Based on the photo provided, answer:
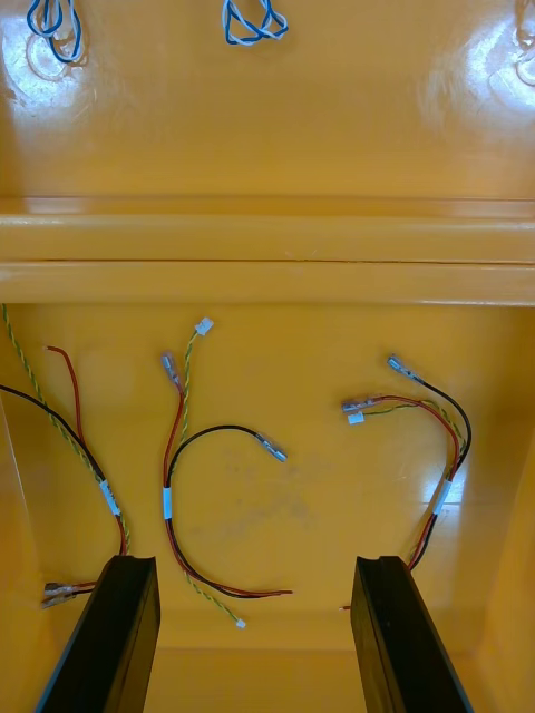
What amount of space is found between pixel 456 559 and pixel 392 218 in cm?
24.0

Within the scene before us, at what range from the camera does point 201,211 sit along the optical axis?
16.5 cm

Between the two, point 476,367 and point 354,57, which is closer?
point 354,57

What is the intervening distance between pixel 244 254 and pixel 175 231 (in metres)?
0.025

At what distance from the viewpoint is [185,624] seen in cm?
30.4

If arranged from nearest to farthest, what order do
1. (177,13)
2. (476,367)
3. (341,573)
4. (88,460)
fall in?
(177,13) < (476,367) < (88,460) < (341,573)

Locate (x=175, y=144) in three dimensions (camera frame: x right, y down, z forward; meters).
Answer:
(-0.037, -0.095, 0.196)

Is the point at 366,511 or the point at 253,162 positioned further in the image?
the point at 366,511

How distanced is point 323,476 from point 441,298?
14.1cm

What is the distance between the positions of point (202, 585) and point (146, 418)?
129 mm

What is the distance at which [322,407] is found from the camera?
0.243 metres

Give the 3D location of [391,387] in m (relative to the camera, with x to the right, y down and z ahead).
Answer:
(0.072, 0.017, 0.238)

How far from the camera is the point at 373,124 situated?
19.3 cm

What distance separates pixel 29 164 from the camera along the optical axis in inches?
7.84

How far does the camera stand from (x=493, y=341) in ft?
0.751

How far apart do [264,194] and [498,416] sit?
0.576 feet

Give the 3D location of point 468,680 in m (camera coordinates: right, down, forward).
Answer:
(0.148, 0.228, 0.306)

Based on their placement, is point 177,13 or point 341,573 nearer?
point 177,13

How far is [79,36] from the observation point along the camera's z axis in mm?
181

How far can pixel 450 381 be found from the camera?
0.778 feet

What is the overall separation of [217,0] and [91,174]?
0.291 feet

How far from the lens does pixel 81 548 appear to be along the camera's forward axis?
28.0 centimetres

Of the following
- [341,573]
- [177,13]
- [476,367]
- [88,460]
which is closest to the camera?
[177,13]
